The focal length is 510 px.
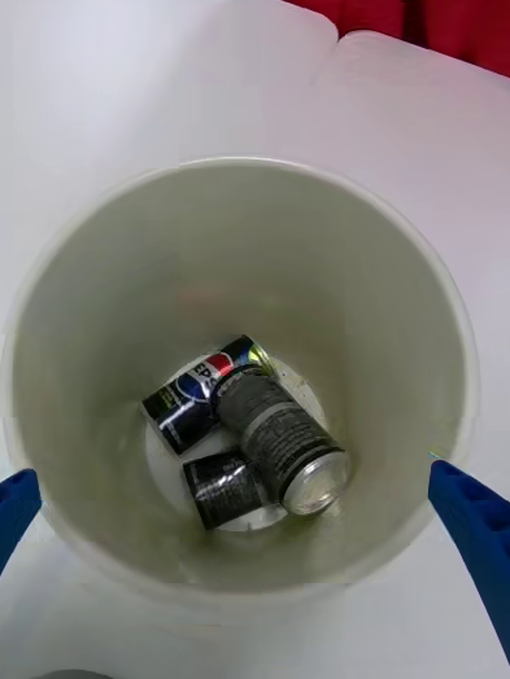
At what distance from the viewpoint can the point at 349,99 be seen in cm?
57.2

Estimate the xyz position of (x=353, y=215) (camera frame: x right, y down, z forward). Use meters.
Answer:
(0.050, -0.064, 0.262)

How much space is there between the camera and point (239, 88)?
572 mm

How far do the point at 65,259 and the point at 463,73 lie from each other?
1.805 ft

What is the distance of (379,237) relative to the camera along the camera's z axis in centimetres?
25.9

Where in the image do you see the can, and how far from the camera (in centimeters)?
(284,443), 33.1 centimeters

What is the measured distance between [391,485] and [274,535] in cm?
15.1

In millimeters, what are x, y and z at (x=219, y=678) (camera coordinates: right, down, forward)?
(-26, 250, 373)

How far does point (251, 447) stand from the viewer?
13.81 inches

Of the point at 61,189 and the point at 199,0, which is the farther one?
the point at 199,0

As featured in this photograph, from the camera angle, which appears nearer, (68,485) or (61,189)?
(68,485)

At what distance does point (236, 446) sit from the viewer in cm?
41.2

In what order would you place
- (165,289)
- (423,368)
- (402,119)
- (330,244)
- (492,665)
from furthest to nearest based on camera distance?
(402,119), (492,665), (165,289), (330,244), (423,368)

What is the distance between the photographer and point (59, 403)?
0.266m

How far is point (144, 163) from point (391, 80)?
29.9 cm

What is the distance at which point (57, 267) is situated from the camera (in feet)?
0.795

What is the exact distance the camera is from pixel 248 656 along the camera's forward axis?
0.378 metres

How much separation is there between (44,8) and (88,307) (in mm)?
535
